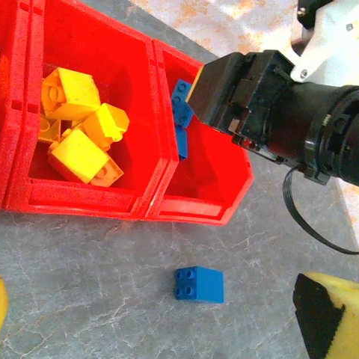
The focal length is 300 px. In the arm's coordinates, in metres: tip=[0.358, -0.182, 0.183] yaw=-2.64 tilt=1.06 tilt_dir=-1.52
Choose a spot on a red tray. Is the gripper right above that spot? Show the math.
Red tray: at (73, 203)
Going straight down, the gripper lands at: (10, 307)
Gap right in the image: about 0.026 m
Gap up in the image: about 0.076 m
Image right, in the arm's axes = (cos(yaw), sin(yaw)) = (cos(-2.64), sin(-2.64)) = (-0.877, -0.481)
Image up, in the arm's axes = (-sin(yaw), cos(yaw)) = (0.481, -0.877)
Move = gap right * image right + gap up * image up = 0.026 * (-0.877, -0.481) + 0.076 * (0.481, -0.877) = (0.014, -0.079) m
New position = tip + move = (0.358, -0.182) + (0.014, -0.079) = (0.372, -0.261) m
Length of the move = sqrt(0.014^2 + (-0.079)^2) = 0.080 m
Lined up (within 0.02 m)? 0.080 >= 0.02, so no
